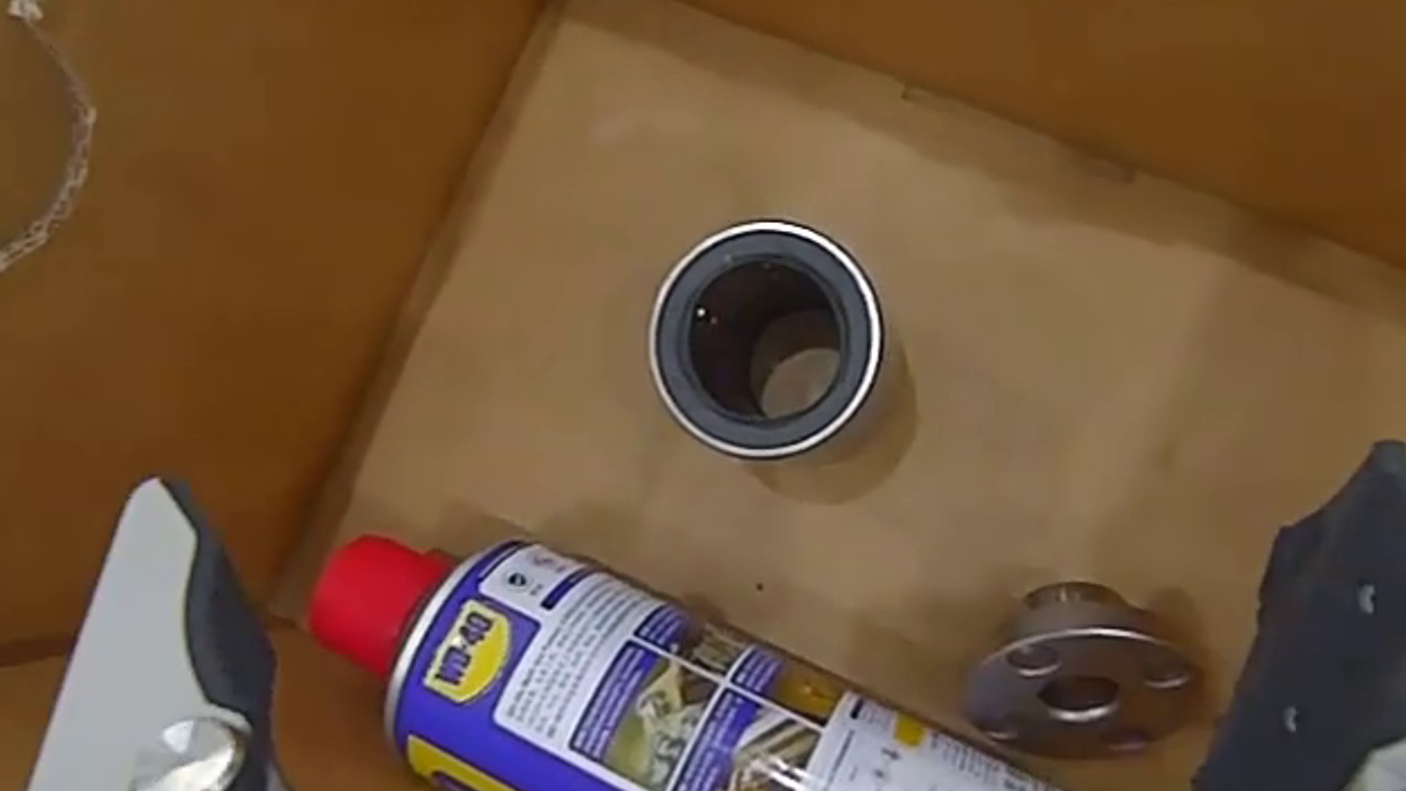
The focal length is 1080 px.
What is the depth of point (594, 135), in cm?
31.5
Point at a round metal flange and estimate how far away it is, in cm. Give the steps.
Location: (1076, 675)
Opposite edges: (1038, 752), (1140, 609)
Size in pixels = sqrt((1140 - 1038)**2 + (752 - 609)**2) = 176 px
Actual size ~ 4.4 cm
Depth = focal length * actual size / size in pixels = 1080 * 4.4 / 176 = 27.0 cm
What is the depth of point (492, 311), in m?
0.32
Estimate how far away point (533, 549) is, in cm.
27.1
